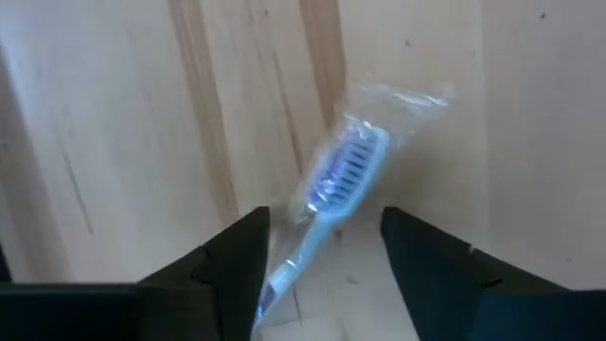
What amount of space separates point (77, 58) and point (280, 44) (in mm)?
56

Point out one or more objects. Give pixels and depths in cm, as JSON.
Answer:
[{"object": "wrapped blue toothbrush", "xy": [333, 203], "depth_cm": 8.4}]

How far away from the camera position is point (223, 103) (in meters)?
0.076

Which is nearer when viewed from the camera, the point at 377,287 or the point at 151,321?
the point at 151,321

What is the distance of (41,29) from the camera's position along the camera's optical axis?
81 millimetres

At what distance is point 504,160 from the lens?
76 millimetres

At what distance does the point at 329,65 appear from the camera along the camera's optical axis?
0.073 metres

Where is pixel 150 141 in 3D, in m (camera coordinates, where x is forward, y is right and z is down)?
(0.082, -0.042, -0.008)

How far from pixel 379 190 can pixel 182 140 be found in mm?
53

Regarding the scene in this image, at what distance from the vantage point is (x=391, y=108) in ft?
0.243

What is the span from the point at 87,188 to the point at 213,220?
1.48 inches

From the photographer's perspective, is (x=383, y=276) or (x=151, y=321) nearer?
(x=151, y=321)

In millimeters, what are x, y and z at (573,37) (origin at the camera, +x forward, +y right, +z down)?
(69, 61, -31)

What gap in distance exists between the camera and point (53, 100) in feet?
0.273

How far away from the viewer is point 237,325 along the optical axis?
0.213 feet

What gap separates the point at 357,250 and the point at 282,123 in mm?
40

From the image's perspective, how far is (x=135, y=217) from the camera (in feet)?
0.283
